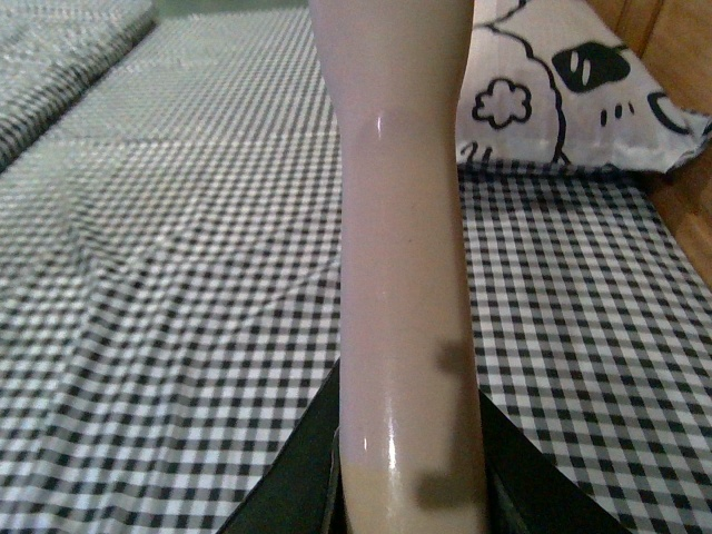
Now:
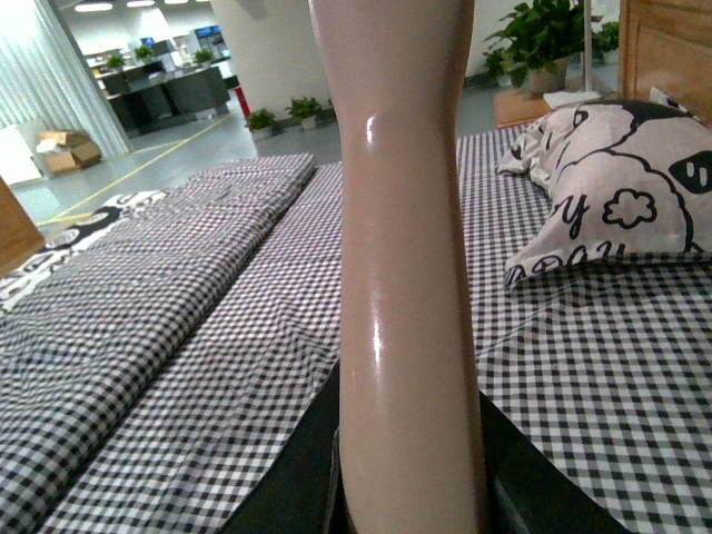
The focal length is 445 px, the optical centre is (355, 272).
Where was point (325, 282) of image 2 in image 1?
[140, 170]
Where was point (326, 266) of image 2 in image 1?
[145, 149]
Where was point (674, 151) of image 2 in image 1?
[561, 37]
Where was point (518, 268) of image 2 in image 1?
hidden
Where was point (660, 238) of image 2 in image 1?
[529, 144]
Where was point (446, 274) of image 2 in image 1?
moved
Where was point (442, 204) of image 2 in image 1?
moved
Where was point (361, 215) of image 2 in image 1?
moved
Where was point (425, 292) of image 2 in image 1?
moved
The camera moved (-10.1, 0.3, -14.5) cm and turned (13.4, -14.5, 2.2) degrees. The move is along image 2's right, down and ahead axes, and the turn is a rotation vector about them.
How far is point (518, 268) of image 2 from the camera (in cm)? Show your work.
Match in image 1: hidden, so can't triangulate
Depth ≈ 72.9 cm
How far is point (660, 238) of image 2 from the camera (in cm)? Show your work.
Match in image 1: (529, 144)
Lens distortion: small
Corrected for the turn = (529, 144) rotated by (-13.4, 14.5, -2.2) degrees = (661, 232)
Shift in y = 232 - 238 = -6 px, too small to triangulate
Depth ≈ 65.8 cm
